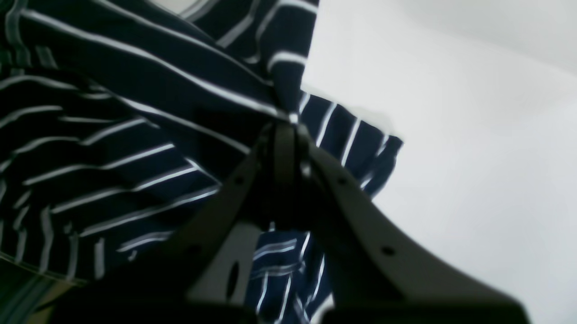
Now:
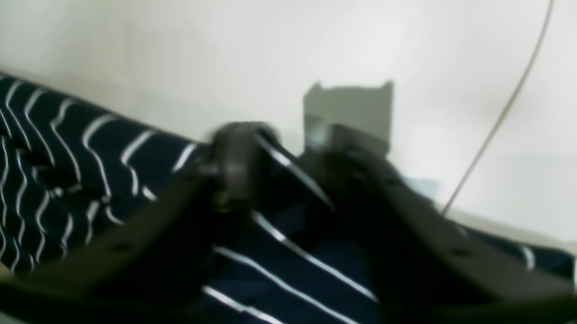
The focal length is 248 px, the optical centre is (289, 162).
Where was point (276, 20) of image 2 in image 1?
out of view
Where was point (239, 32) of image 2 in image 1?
out of view
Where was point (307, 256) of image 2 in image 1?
[178, 121]
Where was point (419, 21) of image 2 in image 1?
out of view
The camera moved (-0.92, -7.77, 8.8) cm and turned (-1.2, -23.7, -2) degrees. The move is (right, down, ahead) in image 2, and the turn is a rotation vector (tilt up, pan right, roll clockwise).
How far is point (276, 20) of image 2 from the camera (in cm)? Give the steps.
Same point in image 1: out of view, so can't triangulate
Depth ≈ 10.3 cm
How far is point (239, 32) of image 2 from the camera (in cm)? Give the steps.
Same point in image 1: out of view, so can't triangulate
Depth ≈ 10.8 cm
